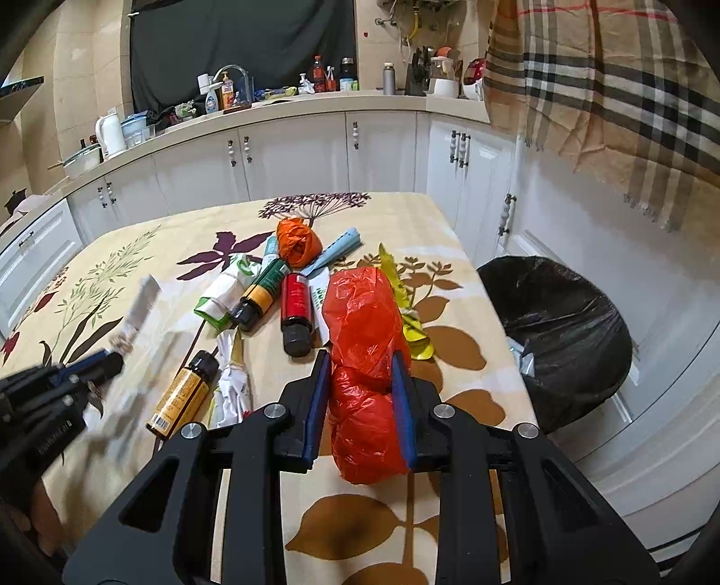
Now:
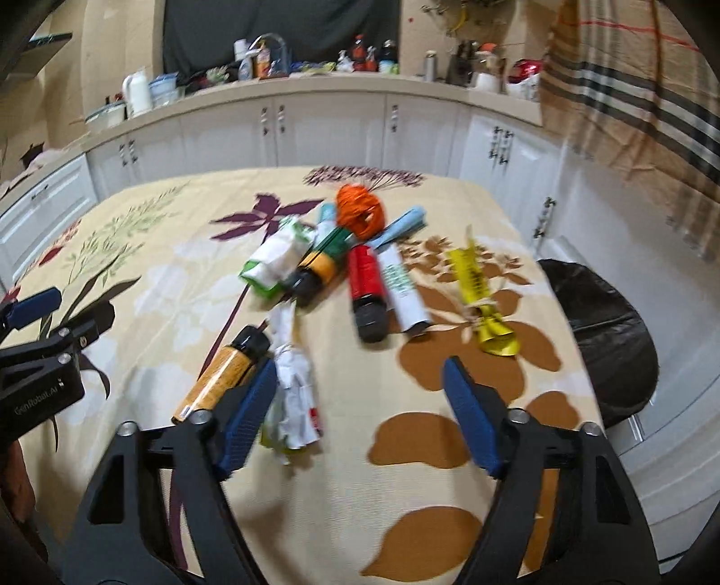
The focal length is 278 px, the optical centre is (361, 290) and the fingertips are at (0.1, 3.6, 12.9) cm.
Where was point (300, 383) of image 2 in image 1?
[236, 393]
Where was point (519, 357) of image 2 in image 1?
[437, 359]
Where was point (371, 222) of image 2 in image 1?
[305, 250]
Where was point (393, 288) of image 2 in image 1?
[318, 308]
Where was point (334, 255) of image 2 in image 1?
[268, 286]
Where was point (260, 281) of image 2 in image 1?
[211, 314]
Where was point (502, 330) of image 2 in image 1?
[417, 336]
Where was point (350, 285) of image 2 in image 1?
[281, 310]
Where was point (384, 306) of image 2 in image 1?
[309, 325]
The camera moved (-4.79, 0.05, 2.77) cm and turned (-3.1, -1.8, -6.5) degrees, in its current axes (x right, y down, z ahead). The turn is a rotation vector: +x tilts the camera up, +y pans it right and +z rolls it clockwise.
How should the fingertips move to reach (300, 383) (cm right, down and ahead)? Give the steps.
In image 1: (236, 393)
Lens distortion: too large to triangulate
Depth ≈ 12.4 cm
Right of the camera ≈ -2.9 cm
Down from the camera ≈ 4.4 cm
Offset = (right, down, depth) - fingertips = (-2.9, 4.4, 12.4) - (0.1, 3.6, 12.9) = (-3.0, 0.8, -0.5) cm
Between the fingers? maybe
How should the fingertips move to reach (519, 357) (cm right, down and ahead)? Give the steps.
In image 1: (437, 359)
Lens distortion: too large to triangulate
Depth ≈ 15.3 cm
Right of the camera ≈ 10.1 cm
Down from the camera ≈ 4.3 cm
Offset = (right, down, depth) - fingertips = (10.1, 4.3, 15.3) - (0.1, 3.6, 12.9) = (10.0, 0.7, 2.4) cm
Between the fingers? no
